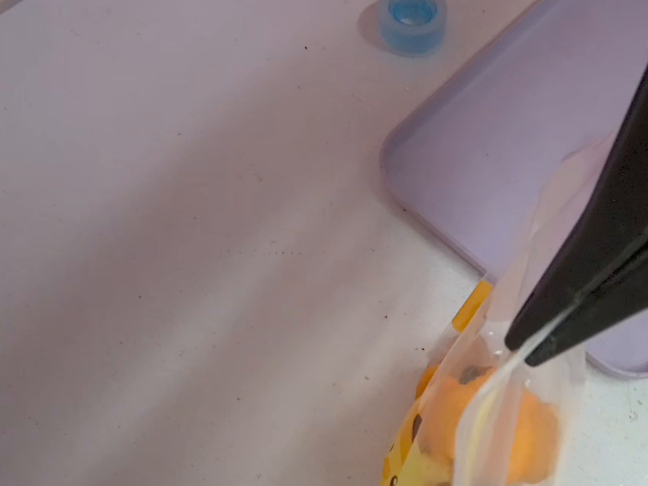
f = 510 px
What's the range from the camera to pixel <320, 215>, in metres? -> 0.335 m.
Work out how far pixel <118, 416> is from pixel <396, 43>. I need it in metres. -> roughly 0.295 m
Answer this for the image: pixel <42, 270> closer to the camera than pixel <396, 43>? -> yes
Figure out the depth difference between pixel <49, 182> and the closer pixel <118, 416>
I need it in metres. -> Around 0.084 m deeper.
Need depth of pixel <526, 38> from the camera. I need it in metres. -> 0.390 m.
What's the depth to pixel <313, 148>, in metres? -> It's 0.362 m away.
Please compute the straight-line distance between pixel <49, 182> and pixel <42, 270>. I need it in metres. -> Just about 0.059 m.
